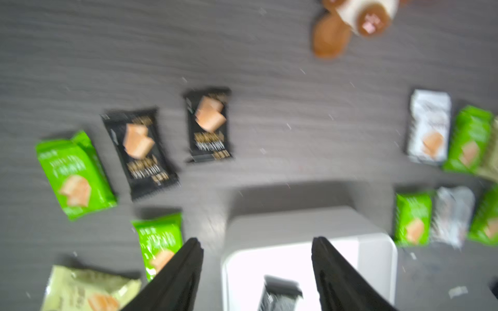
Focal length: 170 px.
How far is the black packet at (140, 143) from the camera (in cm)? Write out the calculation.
Actual size ≈ 8.8 cm
Opposite edges: (128, 111), (158, 190)
Size in pixels = √((158 - 128)² + (190 - 111)²) = 85 px
Depth = focal length · actual size / size in pixels = 170 · 8.8 / 85 = 17.6 cm
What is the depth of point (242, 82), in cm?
20.1
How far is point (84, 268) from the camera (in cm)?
20.7
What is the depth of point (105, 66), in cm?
18.2
